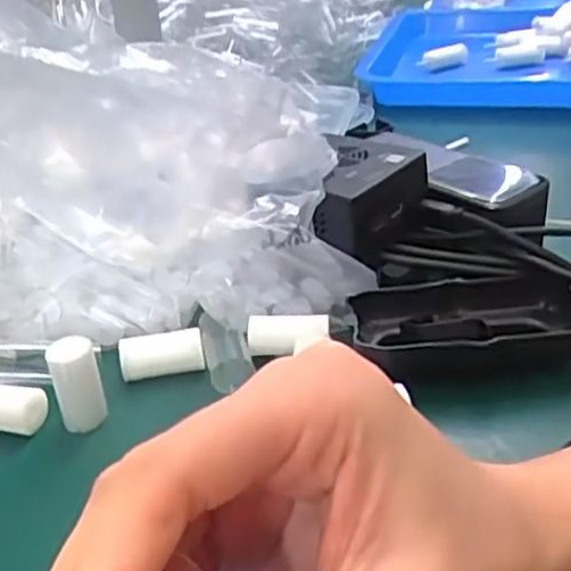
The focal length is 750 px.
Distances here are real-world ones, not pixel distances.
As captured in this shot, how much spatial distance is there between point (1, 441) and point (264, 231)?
0.151 metres

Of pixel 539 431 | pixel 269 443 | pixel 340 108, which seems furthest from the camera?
pixel 340 108

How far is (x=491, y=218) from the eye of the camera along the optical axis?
1.288 ft

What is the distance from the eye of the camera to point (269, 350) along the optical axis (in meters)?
0.374

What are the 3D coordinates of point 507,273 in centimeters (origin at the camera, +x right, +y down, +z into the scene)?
(11.2, -0.6, 38.0)

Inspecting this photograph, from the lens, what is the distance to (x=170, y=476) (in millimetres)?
129

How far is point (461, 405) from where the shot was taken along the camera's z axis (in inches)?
13.37

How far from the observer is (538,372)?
0.346 meters

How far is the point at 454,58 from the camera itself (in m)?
0.808

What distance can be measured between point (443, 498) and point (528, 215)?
29.6 cm

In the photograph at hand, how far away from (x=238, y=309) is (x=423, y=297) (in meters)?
0.098

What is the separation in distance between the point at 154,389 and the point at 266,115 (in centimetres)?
14.6

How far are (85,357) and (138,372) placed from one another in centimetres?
4.1

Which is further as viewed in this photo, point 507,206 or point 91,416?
point 507,206

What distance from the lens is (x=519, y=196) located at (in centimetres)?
41.1

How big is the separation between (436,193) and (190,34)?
1.409 feet

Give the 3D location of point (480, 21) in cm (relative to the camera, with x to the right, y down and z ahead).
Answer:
(24.6, -33.4, 94.4)

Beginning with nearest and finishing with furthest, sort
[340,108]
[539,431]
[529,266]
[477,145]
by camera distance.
[539,431]
[529,266]
[477,145]
[340,108]

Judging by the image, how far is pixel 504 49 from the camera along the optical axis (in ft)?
2.692

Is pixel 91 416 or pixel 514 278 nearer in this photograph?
pixel 91 416

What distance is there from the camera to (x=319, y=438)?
14.3cm

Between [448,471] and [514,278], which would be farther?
[514,278]

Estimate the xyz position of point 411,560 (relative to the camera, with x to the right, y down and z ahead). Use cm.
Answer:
(2.4, 5.2, 14.3)
